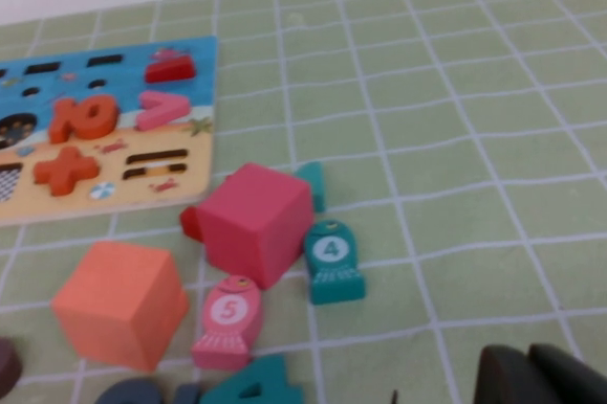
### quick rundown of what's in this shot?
Two cubes, some fish-shaped number pieces and a colorful puzzle board are on a green surface with a pale grid, with dark gripper parts at the lower right.

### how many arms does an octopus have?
An octopus has eight arms.

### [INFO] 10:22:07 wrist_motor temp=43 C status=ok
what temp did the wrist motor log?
43 C

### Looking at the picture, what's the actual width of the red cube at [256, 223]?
2.4 inches

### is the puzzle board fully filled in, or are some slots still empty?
Some slots still empty

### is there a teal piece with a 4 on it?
Yes, there is

